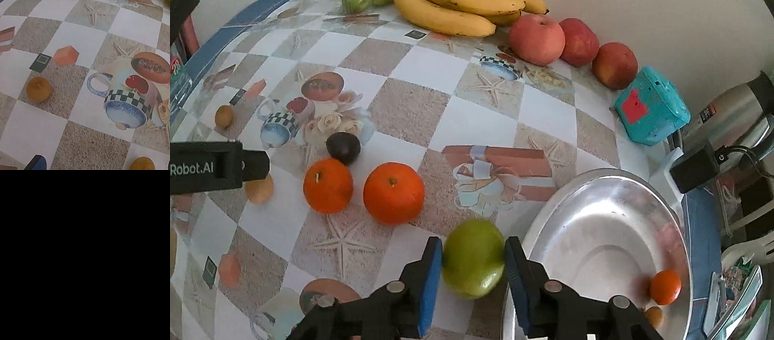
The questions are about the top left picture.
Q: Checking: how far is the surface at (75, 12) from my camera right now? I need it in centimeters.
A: 20.7 centimeters
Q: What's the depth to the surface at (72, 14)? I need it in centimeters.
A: 20.5 centimeters
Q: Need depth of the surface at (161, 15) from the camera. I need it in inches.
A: 8.0 inches
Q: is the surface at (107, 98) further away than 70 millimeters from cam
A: yes
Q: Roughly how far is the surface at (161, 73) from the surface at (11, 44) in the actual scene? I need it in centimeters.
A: 20.9 centimeters
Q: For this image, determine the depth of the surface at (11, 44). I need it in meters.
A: 0.195 meters
